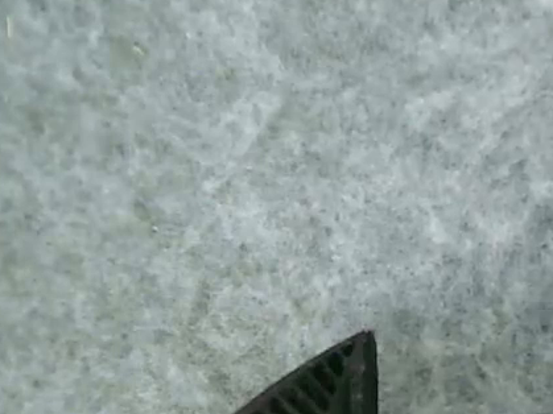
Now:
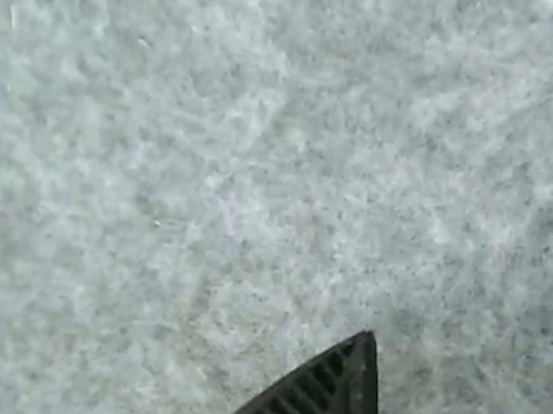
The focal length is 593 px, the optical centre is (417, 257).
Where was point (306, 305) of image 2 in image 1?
[306, 307]
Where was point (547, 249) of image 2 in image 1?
[545, 246]
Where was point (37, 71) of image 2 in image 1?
[33, 81]
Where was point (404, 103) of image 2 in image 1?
[399, 103]
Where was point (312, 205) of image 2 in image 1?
[309, 206]
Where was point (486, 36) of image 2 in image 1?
[479, 34]
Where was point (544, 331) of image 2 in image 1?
[544, 328]
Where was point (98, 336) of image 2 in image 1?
[99, 343]
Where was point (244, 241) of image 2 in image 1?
[243, 245]
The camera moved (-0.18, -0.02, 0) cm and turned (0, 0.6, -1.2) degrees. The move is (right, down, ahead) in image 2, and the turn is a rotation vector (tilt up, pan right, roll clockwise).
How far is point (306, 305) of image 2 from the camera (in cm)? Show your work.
Same point in image 1: (306, 307)
Lens distortion: small
Corrected for the turn = (306, 307) rotated by (0, -0.6, 1.2) degrees = (299, 305)
Disparity in x = 299 - 306 = -7 px, too small to triangulate
Depth by eye ≈ 12.9 cm
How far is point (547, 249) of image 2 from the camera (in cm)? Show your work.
Same point in image 1: (545, 246)
Lens distortion: small
Corrected for the turn = (545, 246) rotated by (0, -0.6, 1.2) degrees = (539, 249)
Disparity in x = 539 - 547 = -8 px, too small to triangulate
Depth by eye ≈ 13.2 cm
